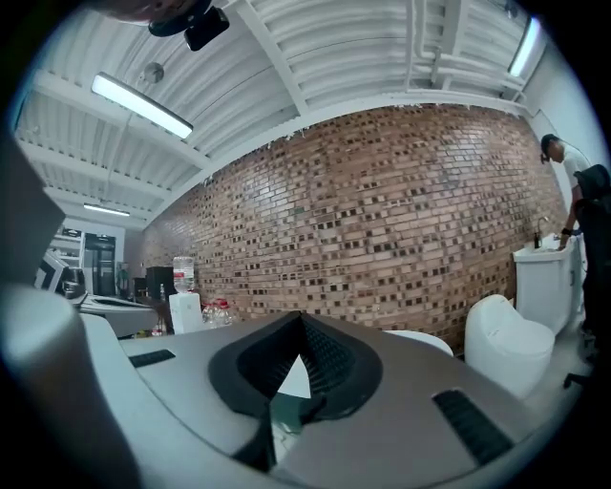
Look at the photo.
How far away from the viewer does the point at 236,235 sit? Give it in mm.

1450

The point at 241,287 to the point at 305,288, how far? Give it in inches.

27.5

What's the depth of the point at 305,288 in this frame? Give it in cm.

113.1

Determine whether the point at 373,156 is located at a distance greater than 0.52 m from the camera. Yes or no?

Yes

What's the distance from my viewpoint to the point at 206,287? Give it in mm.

1565

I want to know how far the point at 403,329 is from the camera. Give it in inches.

33.0

